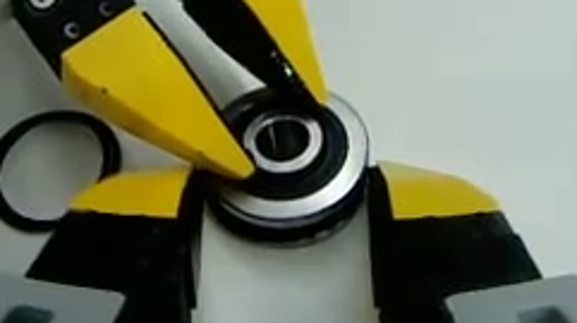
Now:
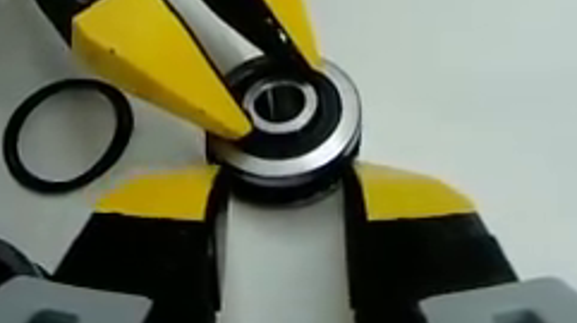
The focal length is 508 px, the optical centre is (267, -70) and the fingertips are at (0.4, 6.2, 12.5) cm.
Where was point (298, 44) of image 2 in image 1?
[303, 78]
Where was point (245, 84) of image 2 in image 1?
[245, 119]
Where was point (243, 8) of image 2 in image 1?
[245, 38]
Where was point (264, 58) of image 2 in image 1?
[266, 90]
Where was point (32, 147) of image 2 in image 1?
[15, 181]
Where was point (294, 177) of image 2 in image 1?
[298, 219]
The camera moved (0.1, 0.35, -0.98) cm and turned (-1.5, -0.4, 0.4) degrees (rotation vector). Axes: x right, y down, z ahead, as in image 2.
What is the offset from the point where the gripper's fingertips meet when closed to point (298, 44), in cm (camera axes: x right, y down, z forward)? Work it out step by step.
Same point in image 1: (303, 78)
Lens distortion: too large to triangulate
Depth ≈ 13.1 cm
Right of the camera = (x - centre x) × depth / focal length = (298 - 267) × 13.1 / 508 = 0.8 cm
Down from the camera = (y - centre y) × depth / focal length = (44 - (-70)) × 13.1 / 508 = 2.9 cm
From the fingertips = (right, down, depth) - fingertips = (0.8, 2.9, 13.1) - (0.4, 6.2, 12.5) = (0.4, -3.3, 0.6) cm
Between the fingers? no
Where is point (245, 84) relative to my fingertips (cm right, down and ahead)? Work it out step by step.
Same point in image 1: (245, 119)
Lens distortion: too large to triangulate
Depth ≈ 13.2 cm
Right of the camera ≈ -0.6 cm
Down from the camera ≈ 4.2 cm
From the fingertips = (right, down, depth) - fingertips = (-0.6, 4.2, 13.2) - (0.4, 6.2, 12.5) = (-1.0, -2.0, 0.7) cm
Between the fingers? no
